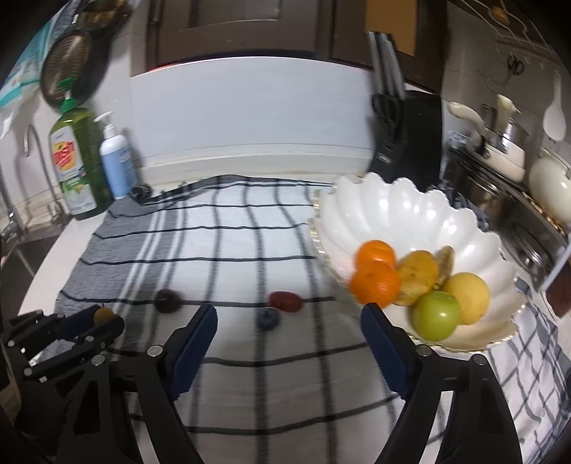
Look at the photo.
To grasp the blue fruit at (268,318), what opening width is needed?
About 2.1 centimetres.
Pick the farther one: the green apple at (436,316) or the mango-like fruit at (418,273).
The mango-like fruit.
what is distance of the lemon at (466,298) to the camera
About 16.0 centimetres.
